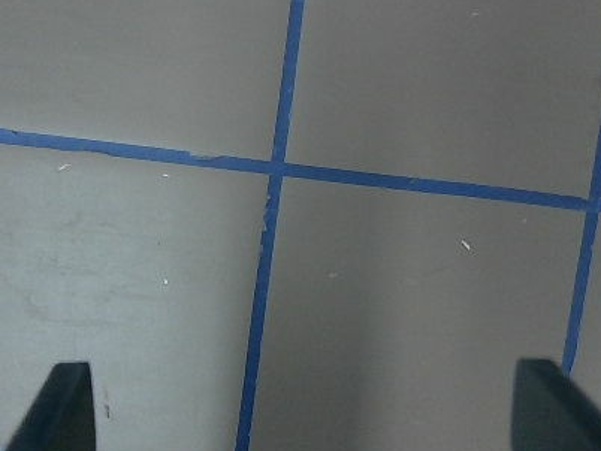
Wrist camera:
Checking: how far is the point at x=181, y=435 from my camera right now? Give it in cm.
It's roughly 52.3 cm from the lens.
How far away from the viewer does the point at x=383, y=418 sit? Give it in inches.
It's roughly 21.2 in from the lens.
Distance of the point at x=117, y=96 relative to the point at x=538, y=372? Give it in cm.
It's about 41.1 cm.
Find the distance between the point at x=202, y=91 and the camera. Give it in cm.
I'd estimate 49.6 cm.
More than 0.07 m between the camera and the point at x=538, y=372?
Yes
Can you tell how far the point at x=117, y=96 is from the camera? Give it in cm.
It's roughly 48.9 cm from the lens.
